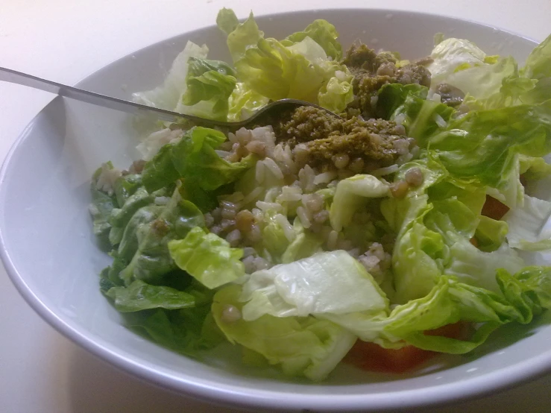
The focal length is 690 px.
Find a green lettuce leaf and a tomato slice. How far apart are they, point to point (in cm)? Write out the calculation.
Green lettuce leaf: pixel (312, 288), depth ≈ 27.4 cm
Tomato slice: pixel (399, 355), depth ≈ 27.1 cm
Difference in the image plane ≈ 4.3 cm
Depth difference = 27.4 - 27.1 = 0.3 cm
Total distance = √(difference in the image plane² + depth difference²) = √(4.3² + 0.3²) = 4.3 cm
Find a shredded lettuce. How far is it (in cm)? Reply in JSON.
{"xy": [285, 338], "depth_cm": 27.4}
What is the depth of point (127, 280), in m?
0.30
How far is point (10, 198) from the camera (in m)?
0.31
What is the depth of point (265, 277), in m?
0.28
